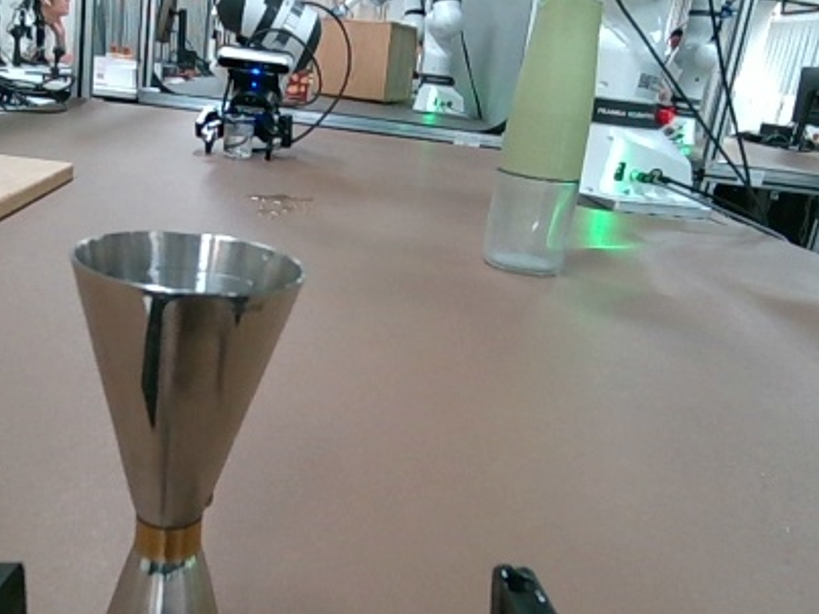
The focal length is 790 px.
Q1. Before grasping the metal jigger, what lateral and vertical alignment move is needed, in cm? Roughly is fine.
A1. 1 centimetre to the left and 6 centimetres up

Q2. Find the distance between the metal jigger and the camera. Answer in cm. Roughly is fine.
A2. 14 centimetres

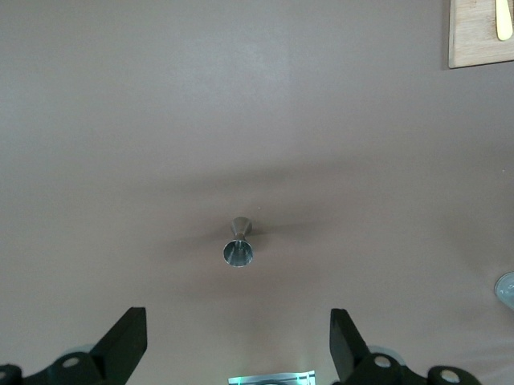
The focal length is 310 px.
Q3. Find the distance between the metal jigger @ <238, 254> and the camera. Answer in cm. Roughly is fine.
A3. 51 centimetres

